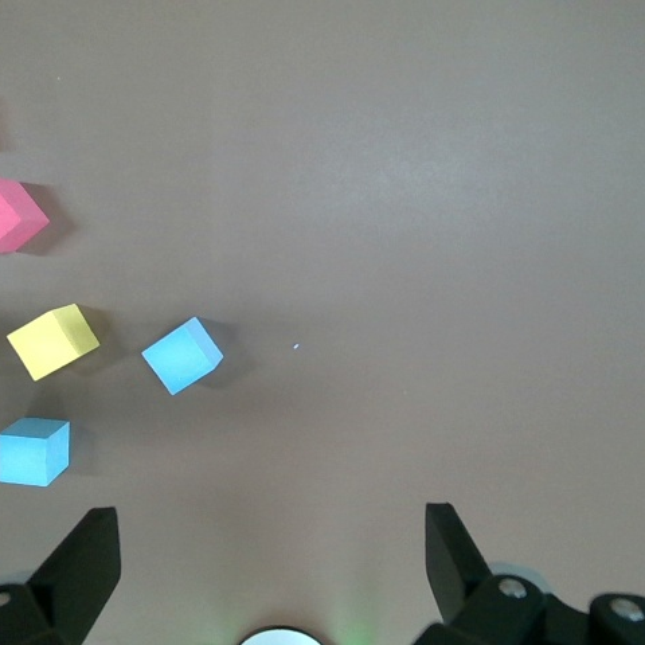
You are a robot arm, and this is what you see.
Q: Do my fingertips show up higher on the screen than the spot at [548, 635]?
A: Yes.
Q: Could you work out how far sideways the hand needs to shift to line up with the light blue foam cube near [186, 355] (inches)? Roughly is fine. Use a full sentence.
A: Relative to the jaws, the side-to-side position of the light blue foam cube near [186, 355] is 5 in left.
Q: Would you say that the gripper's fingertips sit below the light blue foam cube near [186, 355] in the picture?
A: Yes.
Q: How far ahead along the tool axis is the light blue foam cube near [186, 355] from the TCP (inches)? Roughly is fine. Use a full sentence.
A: In the gripper's forward direction, the gap from the tips to the light blue foam cube near [186, 355] measures 16 in.
